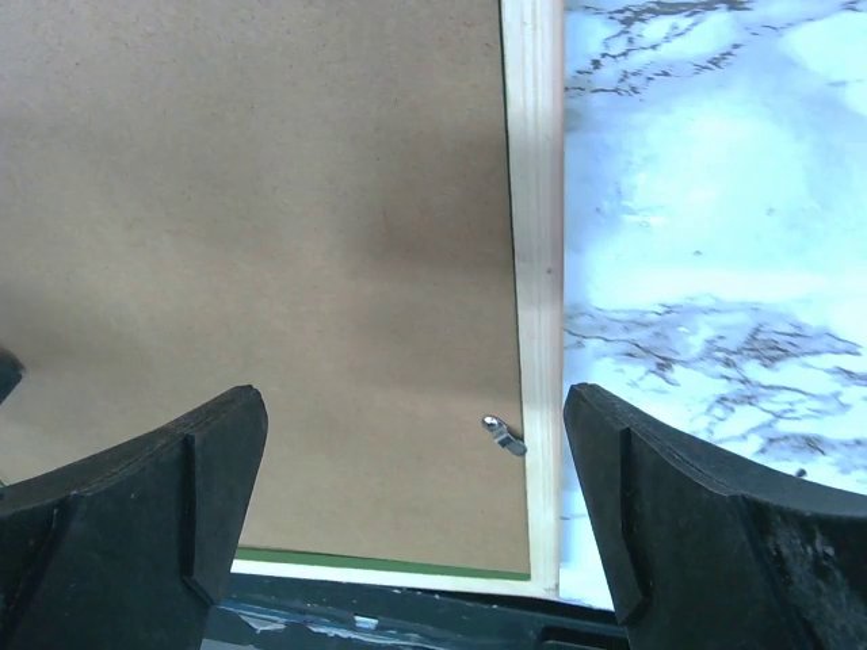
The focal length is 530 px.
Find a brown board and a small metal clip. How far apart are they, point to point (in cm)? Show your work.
Brown board: pixel (254, 192), depth ≈ 18.2 cm
Small metal clip: pixel (492, 423), depth ≈ 22.0 cm
Difference across the image ≈ 12.1 cm
Depth difference = 22.0 - 18.2 = 3.8 cm
Distance = √(difference across the image² + depth difference²) = √(12.1² + 3.8²) = 12.7 cm
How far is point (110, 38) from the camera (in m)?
0.16
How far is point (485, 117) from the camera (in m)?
0.16
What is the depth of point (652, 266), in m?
0.18
